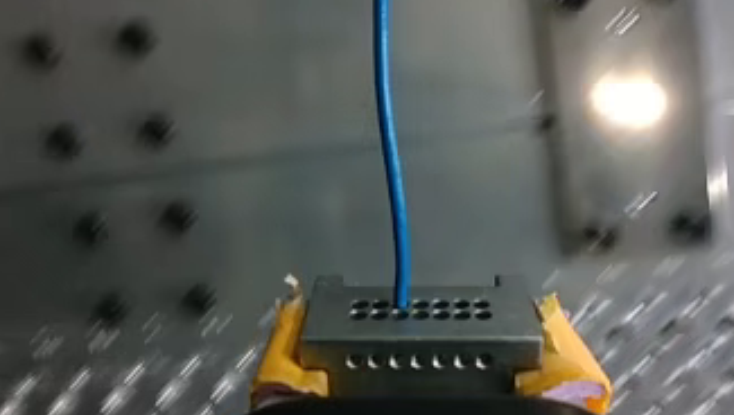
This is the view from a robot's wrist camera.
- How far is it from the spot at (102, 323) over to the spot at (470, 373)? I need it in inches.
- Roughly 6.6 in in a straight line.
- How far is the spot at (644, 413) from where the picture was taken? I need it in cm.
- It's 24.0 cm away.
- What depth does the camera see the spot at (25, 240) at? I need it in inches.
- I'd say 9.4 in.
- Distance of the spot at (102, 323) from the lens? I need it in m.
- Its depth is about 0.243 m.
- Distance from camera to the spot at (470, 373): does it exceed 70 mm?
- yes
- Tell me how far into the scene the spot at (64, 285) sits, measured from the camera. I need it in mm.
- Estimated at 241 mm.
